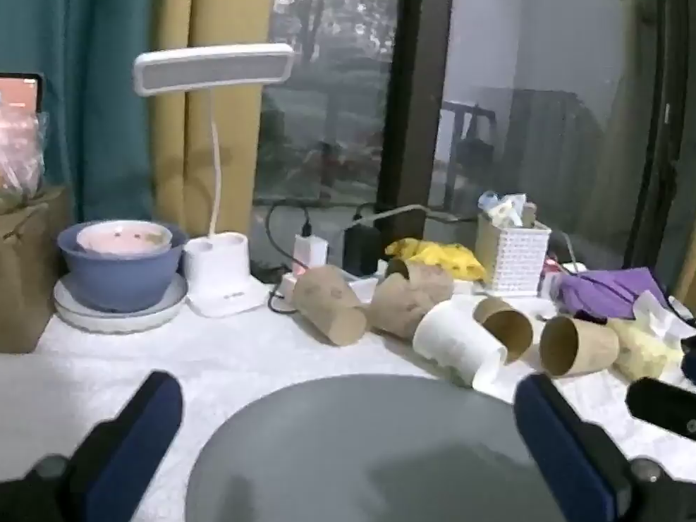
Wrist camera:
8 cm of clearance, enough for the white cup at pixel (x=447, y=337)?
yes

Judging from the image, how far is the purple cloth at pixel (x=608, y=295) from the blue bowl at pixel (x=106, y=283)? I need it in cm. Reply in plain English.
~71 cm

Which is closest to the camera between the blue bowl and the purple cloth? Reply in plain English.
The blue bowl is nearer the lens.

